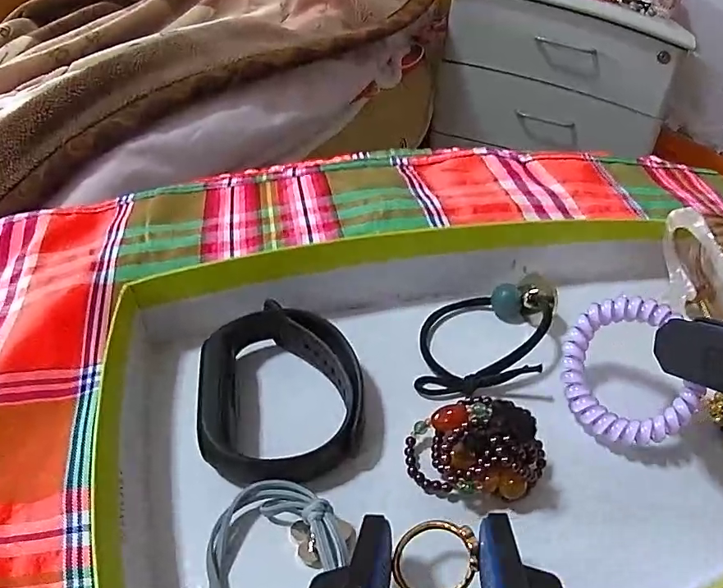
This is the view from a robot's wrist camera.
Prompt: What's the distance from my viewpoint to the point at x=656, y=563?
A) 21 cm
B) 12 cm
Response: B) 12 cm

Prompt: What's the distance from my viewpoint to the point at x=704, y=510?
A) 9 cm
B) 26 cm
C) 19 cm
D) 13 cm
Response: D) 13 cm

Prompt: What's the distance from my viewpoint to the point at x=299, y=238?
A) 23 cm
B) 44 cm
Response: A) 23 cm

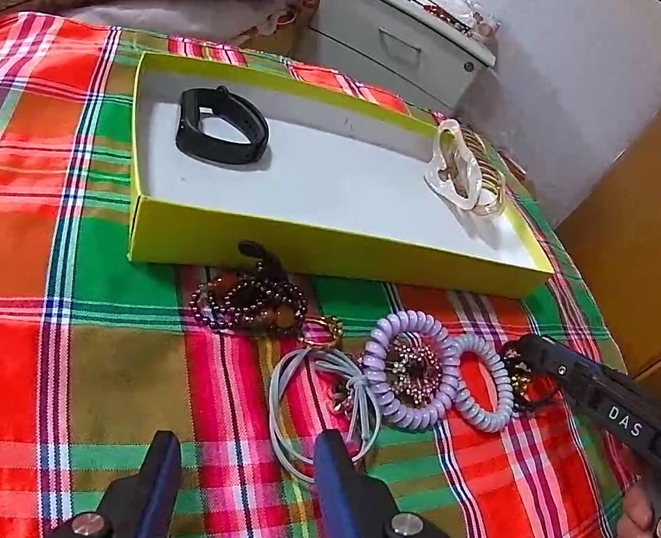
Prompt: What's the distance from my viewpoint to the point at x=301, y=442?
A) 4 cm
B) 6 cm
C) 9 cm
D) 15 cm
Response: D) 15 cm

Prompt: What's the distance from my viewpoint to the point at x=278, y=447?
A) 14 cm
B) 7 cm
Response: A) 14 cm

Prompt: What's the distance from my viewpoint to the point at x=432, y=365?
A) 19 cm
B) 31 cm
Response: A) 19 cm

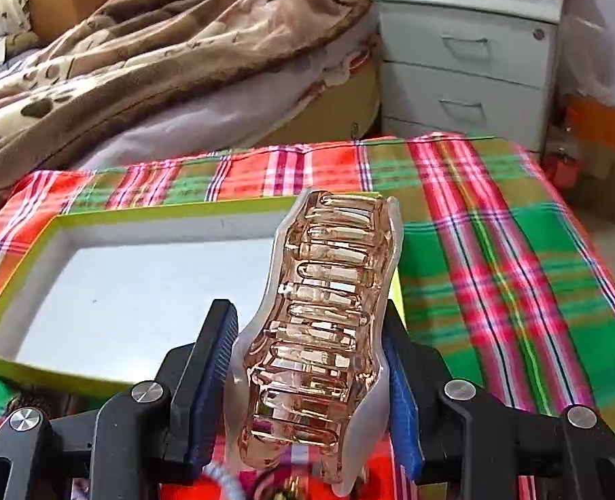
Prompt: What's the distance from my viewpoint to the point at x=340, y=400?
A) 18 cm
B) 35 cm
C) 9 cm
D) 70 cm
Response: C) 9 cm

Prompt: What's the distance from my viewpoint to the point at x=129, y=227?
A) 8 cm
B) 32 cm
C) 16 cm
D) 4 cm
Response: B) 32 cm

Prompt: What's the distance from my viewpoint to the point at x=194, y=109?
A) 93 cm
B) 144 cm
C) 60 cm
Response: C) 60 cm

